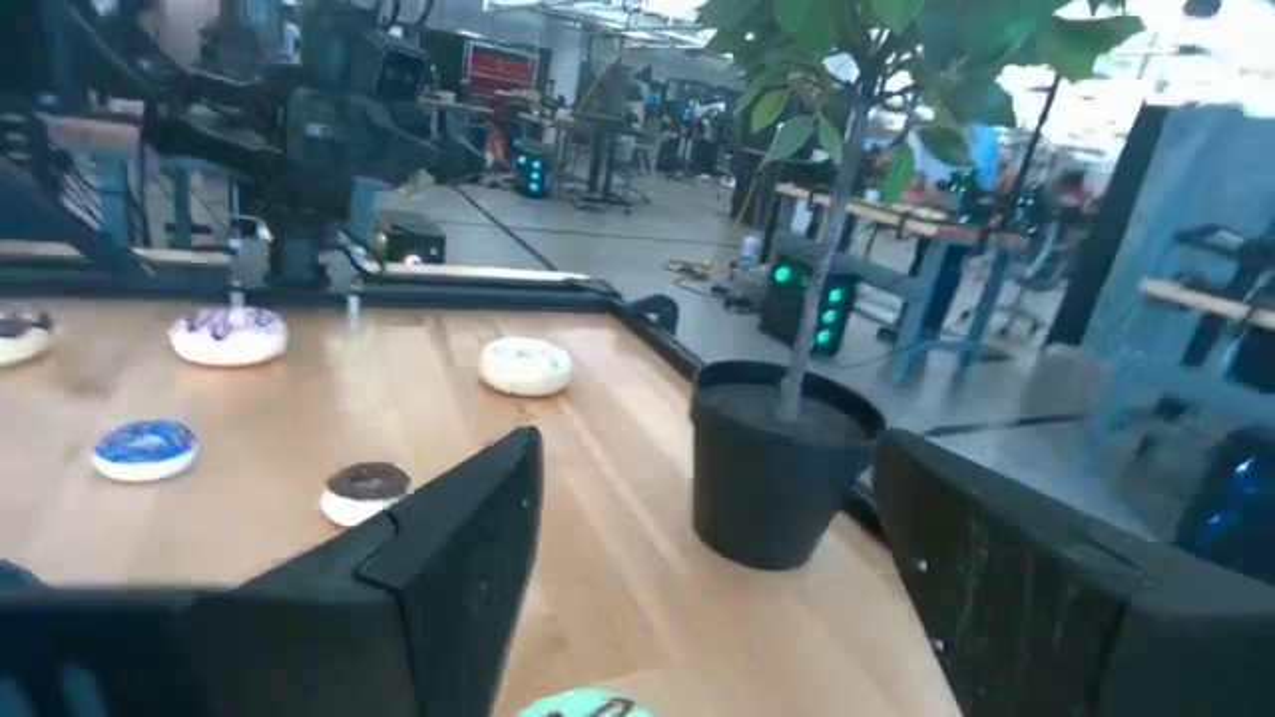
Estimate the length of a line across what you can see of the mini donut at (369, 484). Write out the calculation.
Physical span ≈ 4.9 cm
Edge pixels: (322, 512), (398, 469)
Span in pixels = sqrt((398 - 322)^2 + (512 - 469)^2) = 87 px
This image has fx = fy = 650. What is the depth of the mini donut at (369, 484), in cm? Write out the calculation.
Distance from the camera = focal length * physical span / span in pixels = 650 * 4.9 / 87 = 36.6 cm
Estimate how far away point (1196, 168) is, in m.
3.092
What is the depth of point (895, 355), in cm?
412.7
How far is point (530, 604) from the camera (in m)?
0.337
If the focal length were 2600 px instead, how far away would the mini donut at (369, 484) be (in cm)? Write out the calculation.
Distance from the camera = focal length * physical span / span in pixels = 2600 * 4.9 / 87 = 146.4 cm
